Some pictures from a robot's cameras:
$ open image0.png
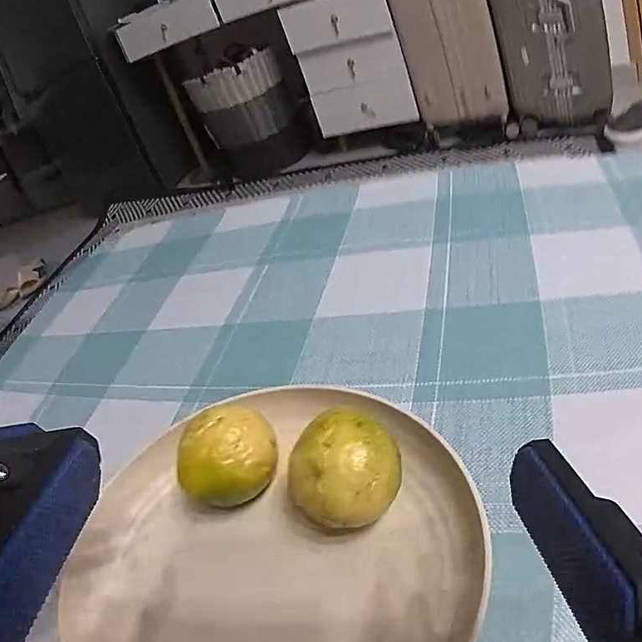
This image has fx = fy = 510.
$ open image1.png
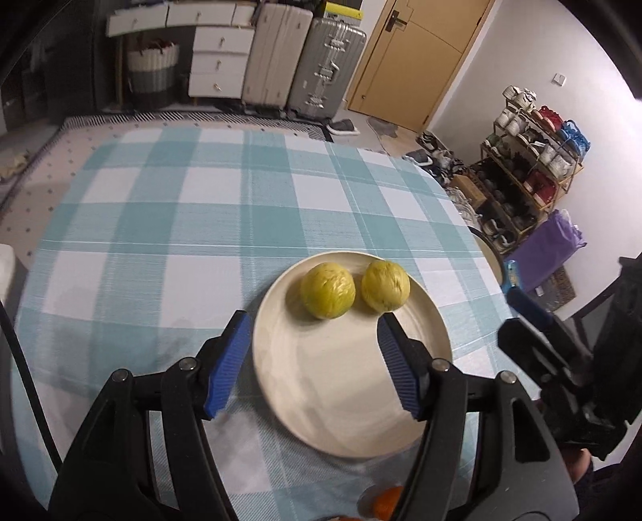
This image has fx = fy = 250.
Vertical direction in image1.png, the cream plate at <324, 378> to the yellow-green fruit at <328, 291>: up.
